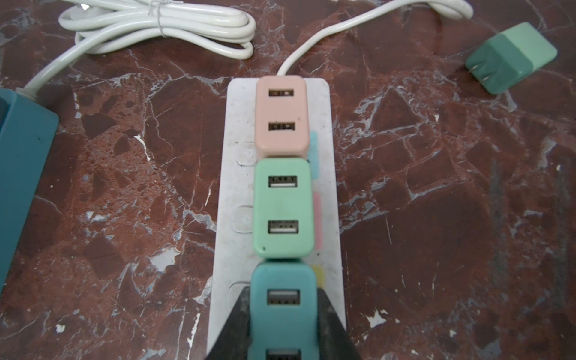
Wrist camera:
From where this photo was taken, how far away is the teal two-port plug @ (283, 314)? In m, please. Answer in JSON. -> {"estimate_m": 0.074}
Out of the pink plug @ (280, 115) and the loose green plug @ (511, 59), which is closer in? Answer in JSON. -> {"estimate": "pink plug"}
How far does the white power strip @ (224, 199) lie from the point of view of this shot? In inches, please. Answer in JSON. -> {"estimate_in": 5.2}
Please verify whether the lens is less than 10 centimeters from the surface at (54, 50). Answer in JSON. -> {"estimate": false}
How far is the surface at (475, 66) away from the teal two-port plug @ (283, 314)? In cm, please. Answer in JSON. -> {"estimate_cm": 25.6}
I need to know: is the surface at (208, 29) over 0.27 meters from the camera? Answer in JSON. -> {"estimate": false}
